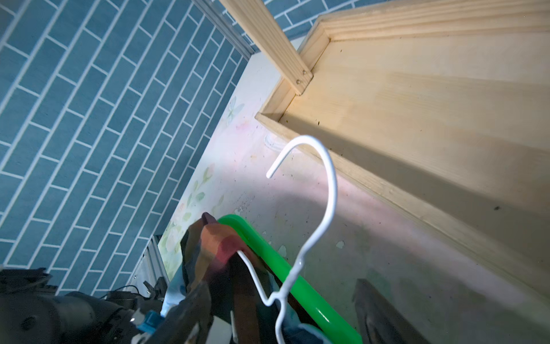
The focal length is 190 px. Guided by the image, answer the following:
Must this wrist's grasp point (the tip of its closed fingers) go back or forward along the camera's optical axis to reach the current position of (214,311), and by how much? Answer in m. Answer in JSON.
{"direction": "forward", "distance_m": 0.072}

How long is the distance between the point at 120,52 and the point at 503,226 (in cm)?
80.0

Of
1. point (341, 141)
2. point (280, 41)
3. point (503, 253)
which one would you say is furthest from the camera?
point (280, 41)

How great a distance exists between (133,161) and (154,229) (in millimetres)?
234

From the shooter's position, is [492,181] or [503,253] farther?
[492,181]

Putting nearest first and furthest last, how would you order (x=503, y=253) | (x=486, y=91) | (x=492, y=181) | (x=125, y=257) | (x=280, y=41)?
1. (x=503, y=253)
2. (x=492, y=181)
3. (x=486, y=91)
4. (x=280, y=41)
5. (x=125, y=257)

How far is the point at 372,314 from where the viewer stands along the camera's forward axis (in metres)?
0.076

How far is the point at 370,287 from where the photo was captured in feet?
0.282

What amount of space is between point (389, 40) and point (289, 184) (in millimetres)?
276

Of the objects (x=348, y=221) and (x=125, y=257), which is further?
(x=125, y=257)

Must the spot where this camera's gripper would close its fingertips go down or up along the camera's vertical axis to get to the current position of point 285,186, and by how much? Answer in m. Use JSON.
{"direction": "up", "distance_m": 0.036}

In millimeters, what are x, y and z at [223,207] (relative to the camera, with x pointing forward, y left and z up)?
(467, 130, -66)

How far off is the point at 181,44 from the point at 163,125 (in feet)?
0.799

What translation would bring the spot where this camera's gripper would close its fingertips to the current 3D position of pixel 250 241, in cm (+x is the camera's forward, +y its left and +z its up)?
(13.8, 3.3, -2.1)

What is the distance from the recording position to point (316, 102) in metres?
0.375

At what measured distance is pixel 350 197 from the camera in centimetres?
27.1

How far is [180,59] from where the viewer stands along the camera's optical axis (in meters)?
0.610

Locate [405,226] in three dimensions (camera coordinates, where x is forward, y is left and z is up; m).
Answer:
(0.218, -0.144, -0.051)

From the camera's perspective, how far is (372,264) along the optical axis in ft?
0.740

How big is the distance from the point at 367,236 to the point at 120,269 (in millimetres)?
791

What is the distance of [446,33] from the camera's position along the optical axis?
258mm

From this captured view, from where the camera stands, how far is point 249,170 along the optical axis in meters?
0.450

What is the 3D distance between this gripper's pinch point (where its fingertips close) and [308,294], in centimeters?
8.8

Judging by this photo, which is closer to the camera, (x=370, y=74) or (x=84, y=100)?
(x=370, y=74)

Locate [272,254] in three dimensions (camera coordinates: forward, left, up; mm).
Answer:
(205, 5, -76)

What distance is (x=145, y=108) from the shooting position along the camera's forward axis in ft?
1.920

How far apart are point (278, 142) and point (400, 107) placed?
22.7 cm
